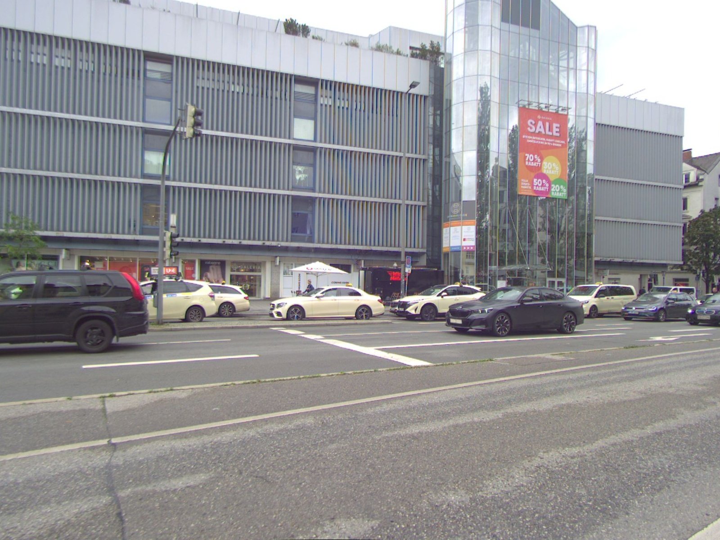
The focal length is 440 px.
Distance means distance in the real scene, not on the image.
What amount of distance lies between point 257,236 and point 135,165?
10.2 meters

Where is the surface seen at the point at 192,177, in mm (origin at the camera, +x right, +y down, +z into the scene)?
(-12848, -6786, 33273)

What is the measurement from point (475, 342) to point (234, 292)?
12399mm

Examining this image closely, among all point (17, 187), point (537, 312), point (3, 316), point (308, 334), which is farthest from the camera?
point (17, 187)

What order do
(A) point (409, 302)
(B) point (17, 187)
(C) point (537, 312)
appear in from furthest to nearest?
(B) point (17, 187)
(A) point (409, 302)
(C) point (537, 312)

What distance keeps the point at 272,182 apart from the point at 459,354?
29.2 meters

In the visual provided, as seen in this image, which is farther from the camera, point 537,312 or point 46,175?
point 46,175

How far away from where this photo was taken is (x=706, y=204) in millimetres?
56379

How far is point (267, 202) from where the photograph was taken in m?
35.3

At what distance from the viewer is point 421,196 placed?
39.7 metres

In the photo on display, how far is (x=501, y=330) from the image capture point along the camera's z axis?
45.1ft

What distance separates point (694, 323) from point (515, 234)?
61.3ft

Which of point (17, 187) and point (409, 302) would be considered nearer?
point (409, 302)

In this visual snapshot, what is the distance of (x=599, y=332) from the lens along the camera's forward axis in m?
14.3

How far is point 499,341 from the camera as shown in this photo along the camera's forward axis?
11.3 meters

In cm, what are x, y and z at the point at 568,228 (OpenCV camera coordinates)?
(1740, -334, 3832)

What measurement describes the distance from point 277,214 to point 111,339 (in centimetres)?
2708

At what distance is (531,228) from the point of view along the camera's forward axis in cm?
3697

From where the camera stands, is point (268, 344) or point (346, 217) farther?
point (346, 217)

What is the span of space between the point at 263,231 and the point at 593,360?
98.0 ft

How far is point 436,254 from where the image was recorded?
4057 cm

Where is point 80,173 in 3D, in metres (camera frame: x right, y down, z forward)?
(-19.58, -6.52, 29.96)

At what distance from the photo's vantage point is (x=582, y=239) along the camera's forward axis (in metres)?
38.2
